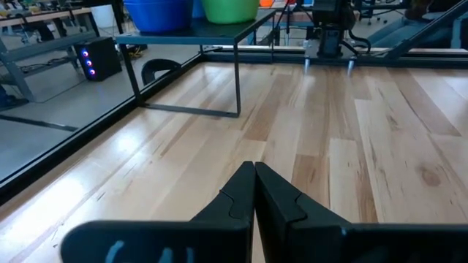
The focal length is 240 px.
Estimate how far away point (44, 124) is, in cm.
203.7
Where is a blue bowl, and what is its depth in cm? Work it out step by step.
Position in the image: (158, 17)
Endpoints: (131, 16), (191, 16)
Apparent size = 191 - 131 = 60 px
Real size ≈ 9.7 cm
Depth = focal length × real size / apparent size = 240 × 9.7 / 60 = 38.8 cm
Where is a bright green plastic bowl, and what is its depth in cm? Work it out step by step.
Position in the image: (224, 11)
Endpoints: (205, 12), (257, 12)
Apparent size = 257 - 205 = 52 px
Real size ≈ 9.4 cm
Depth = focal length × real size / apparent size = 240 × 9.4 / 52 = 43.4 cm
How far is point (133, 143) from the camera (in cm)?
36.8
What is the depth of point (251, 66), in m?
0.643
